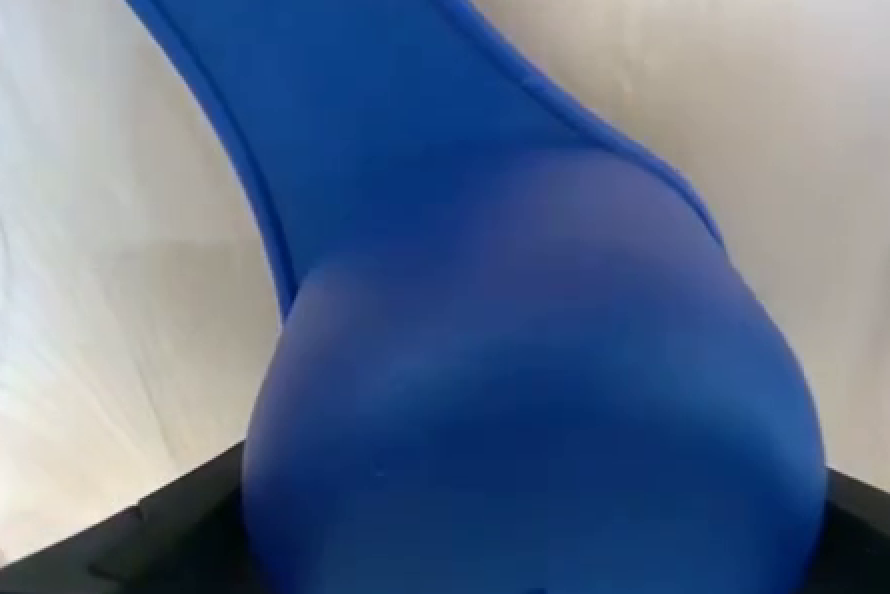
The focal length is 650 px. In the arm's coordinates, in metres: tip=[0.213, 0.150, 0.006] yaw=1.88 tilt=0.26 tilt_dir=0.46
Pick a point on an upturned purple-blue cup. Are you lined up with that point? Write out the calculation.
Upturned purple-blue cup: pixel (525, 413)
Spot straight below the gripper: (510, 450)
Offset right in the image ~ -0.005 m (measured in the arm's xy plane; from this camera angle, the point appears right of the landing spot)
Offset up in the image ~ 0.037 m
Image right, in the arm's axes = (cos(yaw), sin(yaw)) = (cos(1.88), sin(1.88)) = (-0.304, 0.953)
Image up, in the arm's axes = (-sin(yaw), cos(yaw)) = (-0.953, -0.304)
Move = offset right * image right + offset up * image up = -0.005 * (-0.304, 0.953) + 0.037 * (-0.953, -0.304) = (-0.034, -0.016) m
Goal = tip + move = (0.213, 0.150) + (-0.034, -0.016) = (0.179, 0.134) m
Distance to move = sqrt((-0.034)**2 + (-0.016)**2) = 0.038 m
Lined up (within 0.02 m)? 0.038 >= 0.02, so no
